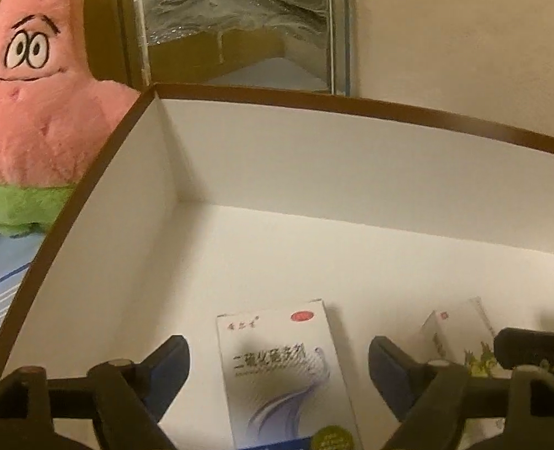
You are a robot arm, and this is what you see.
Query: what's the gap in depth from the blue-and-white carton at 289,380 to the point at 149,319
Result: Around 65 mm, I think.
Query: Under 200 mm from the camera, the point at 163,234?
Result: no
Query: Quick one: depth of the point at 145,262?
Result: About 279 mm from the camera.
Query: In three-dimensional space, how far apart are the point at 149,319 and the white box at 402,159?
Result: I'd say 203 mm.
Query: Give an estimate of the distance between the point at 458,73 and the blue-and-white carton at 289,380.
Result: It's about 292 mm.
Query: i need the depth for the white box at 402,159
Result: Close to 266 mm.
